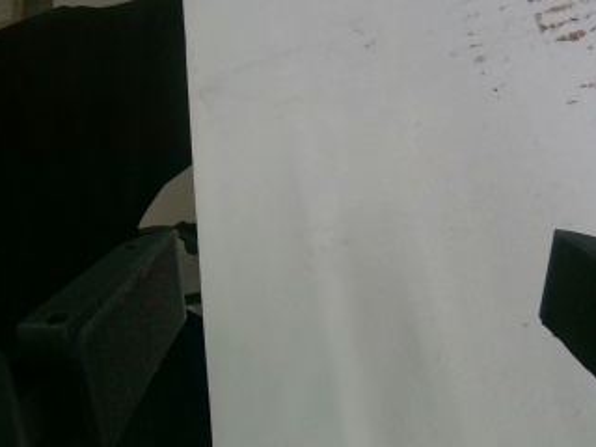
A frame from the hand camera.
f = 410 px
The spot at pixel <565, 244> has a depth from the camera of 9 cm.
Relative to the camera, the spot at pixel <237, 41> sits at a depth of 28 cm.
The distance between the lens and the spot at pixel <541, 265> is 20 cm.
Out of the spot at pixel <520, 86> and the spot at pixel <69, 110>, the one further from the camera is the spot at pixel <69, 110>.
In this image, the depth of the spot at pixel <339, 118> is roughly 24 cm.
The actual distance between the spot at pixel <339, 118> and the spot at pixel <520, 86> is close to 11 cm.
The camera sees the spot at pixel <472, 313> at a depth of 20 cm.
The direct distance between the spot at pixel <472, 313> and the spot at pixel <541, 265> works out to 4 cm.
